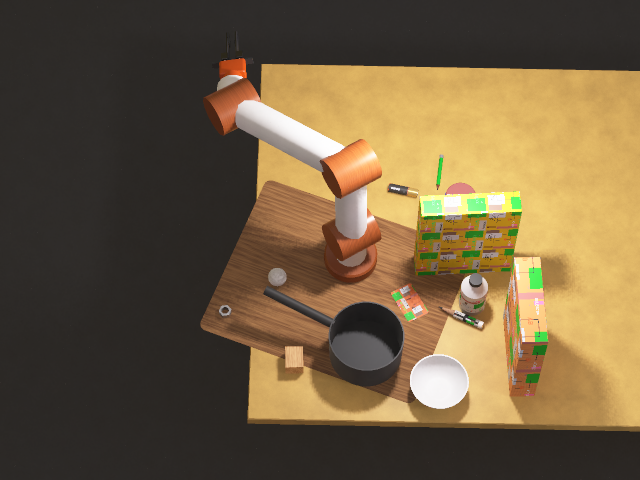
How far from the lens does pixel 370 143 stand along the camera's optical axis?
15.553ft

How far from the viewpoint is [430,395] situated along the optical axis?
14.551 feet

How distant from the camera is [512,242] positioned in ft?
14.61

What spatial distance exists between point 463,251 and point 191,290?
42.91 inches

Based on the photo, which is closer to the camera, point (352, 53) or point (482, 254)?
point (482, 254)

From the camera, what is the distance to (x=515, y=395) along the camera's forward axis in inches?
174.52

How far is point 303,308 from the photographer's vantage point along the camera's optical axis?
4.42 metres

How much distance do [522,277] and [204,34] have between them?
5.854 feet

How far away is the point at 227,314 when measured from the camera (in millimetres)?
4515

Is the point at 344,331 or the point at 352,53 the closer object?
the point at 344,331

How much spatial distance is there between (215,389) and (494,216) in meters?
1.17

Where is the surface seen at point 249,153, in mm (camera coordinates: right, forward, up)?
(-198, 5526, 242)

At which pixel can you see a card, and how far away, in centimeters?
(409, 302), 454.5 centimeters

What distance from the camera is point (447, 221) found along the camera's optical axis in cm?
434.5

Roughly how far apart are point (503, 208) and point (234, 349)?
117.5 centimetres

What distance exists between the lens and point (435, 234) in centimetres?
439.7

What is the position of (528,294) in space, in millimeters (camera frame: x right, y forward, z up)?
(447, 4228, -117)

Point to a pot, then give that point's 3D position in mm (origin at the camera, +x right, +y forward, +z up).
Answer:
(357,339), at (86, 4498, -227)
